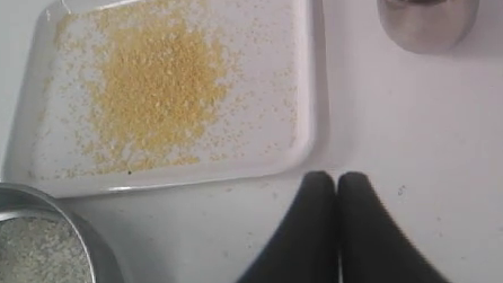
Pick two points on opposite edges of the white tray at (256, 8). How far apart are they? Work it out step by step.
Actual size ≈ 26.4 cm
Edges: (19, 97), (312, 64)
Size in the image = √((312 - 19)² + (97 - 64)²) = 295 px
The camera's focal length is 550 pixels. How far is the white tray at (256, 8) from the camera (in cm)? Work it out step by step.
Depth = focal length · actual size / size in the image = 550 · 26.4 / 295 = 49.2 cm
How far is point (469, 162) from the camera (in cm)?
40.0
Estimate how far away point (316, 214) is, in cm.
10.4
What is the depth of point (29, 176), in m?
0.464
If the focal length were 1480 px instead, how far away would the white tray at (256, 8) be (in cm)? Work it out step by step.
Depth = focal length · actual size / size in the image = 1480 · 26.4 / 295 = 132.4 cm
